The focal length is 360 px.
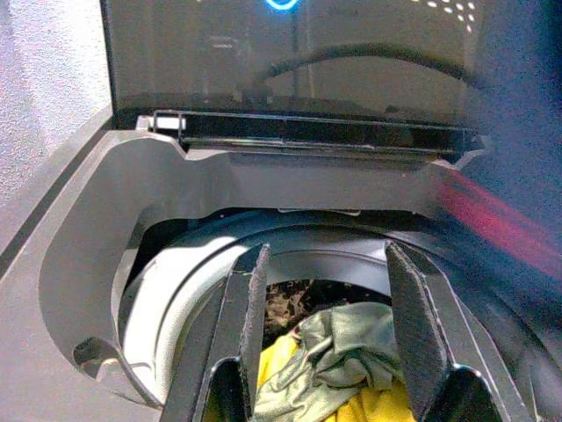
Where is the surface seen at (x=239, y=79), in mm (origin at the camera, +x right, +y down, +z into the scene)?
(-42, -119, 329)

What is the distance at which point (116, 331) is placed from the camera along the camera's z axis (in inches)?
8.41

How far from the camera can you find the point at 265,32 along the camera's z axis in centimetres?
31.4

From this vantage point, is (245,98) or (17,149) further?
(17,149)

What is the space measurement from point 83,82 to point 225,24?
0.905ft

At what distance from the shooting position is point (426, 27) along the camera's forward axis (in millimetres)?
336

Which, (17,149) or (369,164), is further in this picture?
(17,149)

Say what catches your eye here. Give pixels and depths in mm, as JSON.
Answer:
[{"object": "drum", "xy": [202, 290], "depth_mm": 380}]

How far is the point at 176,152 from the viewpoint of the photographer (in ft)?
1.017

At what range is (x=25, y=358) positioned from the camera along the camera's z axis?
133 millimetres

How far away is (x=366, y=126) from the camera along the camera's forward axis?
14.10 inches

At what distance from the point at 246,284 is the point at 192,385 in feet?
0.084

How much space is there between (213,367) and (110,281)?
197mm

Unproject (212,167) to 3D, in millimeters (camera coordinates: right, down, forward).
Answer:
(-67, -39, 332)

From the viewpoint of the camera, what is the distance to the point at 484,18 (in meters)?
0.337

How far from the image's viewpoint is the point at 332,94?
35.3 centimetres

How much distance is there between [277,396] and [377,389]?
0.095 meters

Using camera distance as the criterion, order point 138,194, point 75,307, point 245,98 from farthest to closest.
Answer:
point 245,98 > point 138,194 > point 75,307
